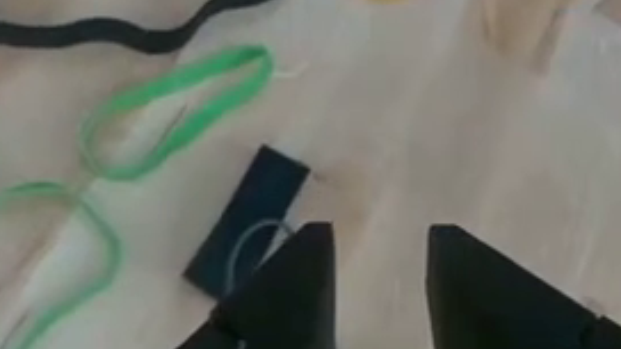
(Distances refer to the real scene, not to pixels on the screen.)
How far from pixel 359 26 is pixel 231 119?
0.069 m

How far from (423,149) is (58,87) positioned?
0.447ft

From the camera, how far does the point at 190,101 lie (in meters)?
0.271

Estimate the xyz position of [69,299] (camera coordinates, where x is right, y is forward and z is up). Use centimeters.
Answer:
(-7.6, 23.9, -3.9)

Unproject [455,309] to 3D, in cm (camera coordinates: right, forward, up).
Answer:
(1.8, 9.0, -1.6)

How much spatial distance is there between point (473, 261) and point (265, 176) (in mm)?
170

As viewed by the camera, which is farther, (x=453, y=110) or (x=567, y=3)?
(x=567, y=3)

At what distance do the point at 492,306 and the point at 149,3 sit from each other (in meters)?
0.231

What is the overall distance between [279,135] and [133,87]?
0.055 meters

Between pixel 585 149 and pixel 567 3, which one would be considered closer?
pixel 585 149

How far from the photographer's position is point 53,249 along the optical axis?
0.795ft

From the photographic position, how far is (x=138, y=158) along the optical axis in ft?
0.851

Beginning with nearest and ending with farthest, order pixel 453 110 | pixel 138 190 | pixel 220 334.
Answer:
pixel 220 334
pixel 138 190
pixel 453 110

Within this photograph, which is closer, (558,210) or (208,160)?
(208,160)

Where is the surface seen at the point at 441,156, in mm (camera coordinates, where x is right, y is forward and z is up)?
(51, 289, 7)

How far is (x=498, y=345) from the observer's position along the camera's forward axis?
0.252ft

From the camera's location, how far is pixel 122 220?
25.1 cm

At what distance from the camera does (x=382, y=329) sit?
26.0 cm

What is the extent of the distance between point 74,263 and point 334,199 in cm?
9.2

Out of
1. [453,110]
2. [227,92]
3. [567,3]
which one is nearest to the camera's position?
[227,92]

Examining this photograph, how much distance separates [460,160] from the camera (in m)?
0.291

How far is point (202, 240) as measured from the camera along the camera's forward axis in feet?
0.837

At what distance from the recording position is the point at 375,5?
1.002 feet
